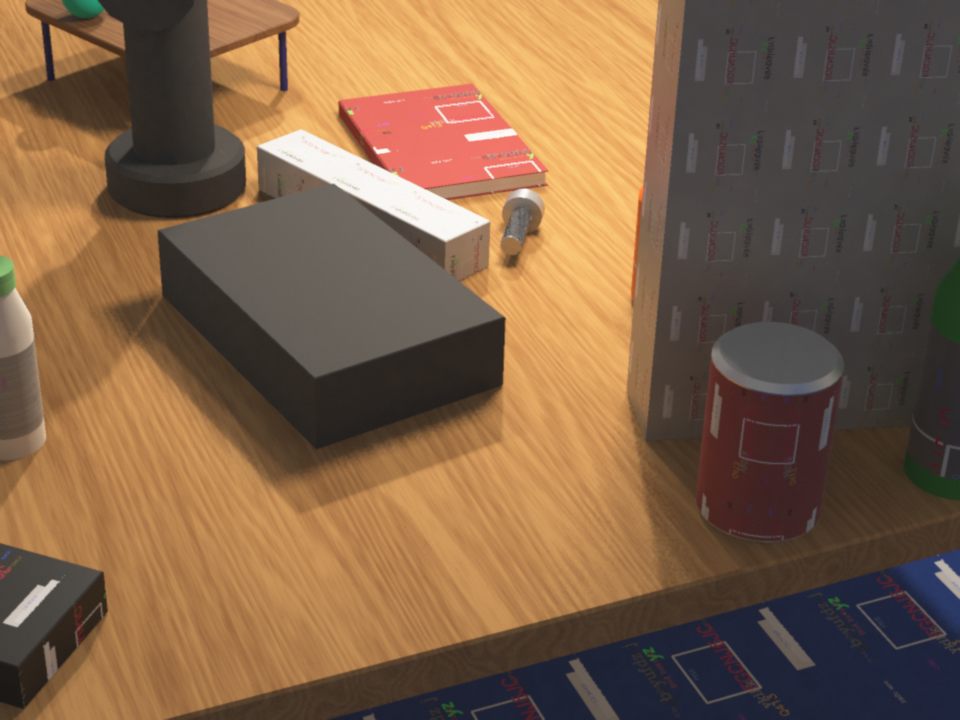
Find the distance between the book seen at (443, 141) and the camera. Measure in m.

1.469 m

Is the can seen at (768, 431) located more distant from the camera compared to the bolt seen at (520, 218)? Yes or no?

no

Depth estimate for the surface at (67, 444), please. Measure in m.

1.124 m

Give me the range from the camera to the surface at (913, 477). Measure in m.

1.111 m

Any idea how far the box seen at (381, 196) is from the bolt seen at (520, 218) (m)?

0.103 m

Camera-to-box seen at (381, 196) range (m)?

1.332 m

Say the depth of the surface at (799, 290). Measure in m.

1.098 m

Which one is deeper in the image, the surface at (475, 232) or the surface at (795, 66)?

the surface at (475, 232)

